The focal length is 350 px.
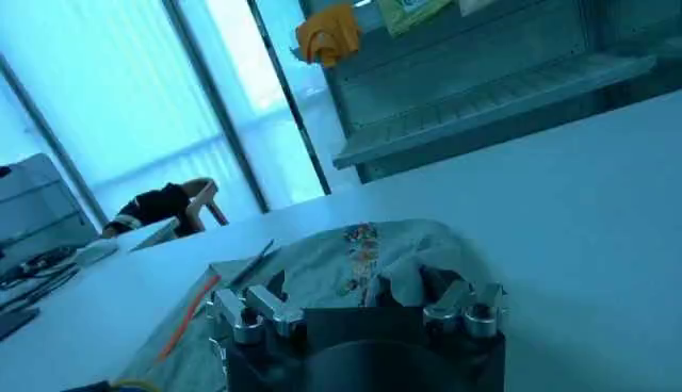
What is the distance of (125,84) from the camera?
1741 millimetres

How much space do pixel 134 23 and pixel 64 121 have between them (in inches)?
25.55

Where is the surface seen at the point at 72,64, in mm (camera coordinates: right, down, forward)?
(-1348, -685, 1728)

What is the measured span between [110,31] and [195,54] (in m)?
0.430

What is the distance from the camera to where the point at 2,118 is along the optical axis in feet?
5.959

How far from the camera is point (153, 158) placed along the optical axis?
1.842 meters

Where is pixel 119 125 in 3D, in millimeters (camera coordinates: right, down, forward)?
(-1162, -400, 1803)

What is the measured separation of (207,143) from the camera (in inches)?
70.63

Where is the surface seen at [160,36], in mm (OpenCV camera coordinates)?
(-879, -789, 1662)

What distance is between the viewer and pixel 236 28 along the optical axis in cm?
161.4

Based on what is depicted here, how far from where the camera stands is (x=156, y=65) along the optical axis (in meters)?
1.702

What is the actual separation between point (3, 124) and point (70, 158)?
0.348 metres

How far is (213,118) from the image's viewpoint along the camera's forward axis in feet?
5.758

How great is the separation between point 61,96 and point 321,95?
1381mm

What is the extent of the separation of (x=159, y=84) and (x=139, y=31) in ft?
0.820

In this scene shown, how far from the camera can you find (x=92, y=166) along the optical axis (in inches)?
73.97

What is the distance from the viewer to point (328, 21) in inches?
41.65

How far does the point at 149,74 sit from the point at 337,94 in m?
0.979
